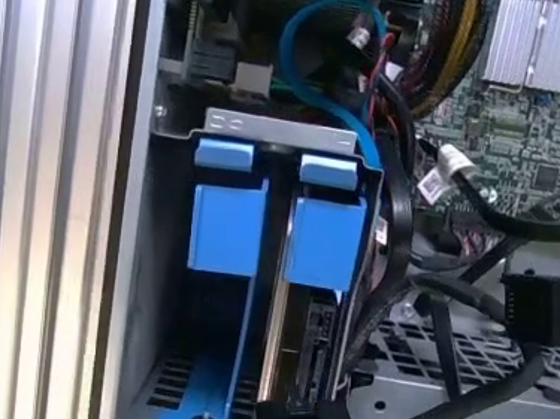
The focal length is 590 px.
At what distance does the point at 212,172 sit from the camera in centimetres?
17.5

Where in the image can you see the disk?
(326,243)

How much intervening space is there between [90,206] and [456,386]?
0.703 feet

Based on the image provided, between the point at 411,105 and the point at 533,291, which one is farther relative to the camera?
the point at 411,105

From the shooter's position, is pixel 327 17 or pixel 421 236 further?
pixel 421 236

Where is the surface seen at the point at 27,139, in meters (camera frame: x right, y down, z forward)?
(-0.141, -0.039, 0.325)

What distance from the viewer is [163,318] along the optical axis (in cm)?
25.3

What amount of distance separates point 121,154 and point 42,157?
188 millimetres

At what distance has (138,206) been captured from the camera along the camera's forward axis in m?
0.164

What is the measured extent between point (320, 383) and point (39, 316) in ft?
0.703

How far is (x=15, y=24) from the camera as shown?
0.318m

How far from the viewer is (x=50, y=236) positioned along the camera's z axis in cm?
33.2

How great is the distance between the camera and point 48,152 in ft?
1.071

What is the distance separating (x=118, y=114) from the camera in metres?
0.325

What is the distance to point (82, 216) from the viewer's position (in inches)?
13.03

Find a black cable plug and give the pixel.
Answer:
(538, 310)

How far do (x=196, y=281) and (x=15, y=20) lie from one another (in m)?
0.173

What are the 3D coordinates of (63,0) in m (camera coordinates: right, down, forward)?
(-0.117, -0.113, 0.318)
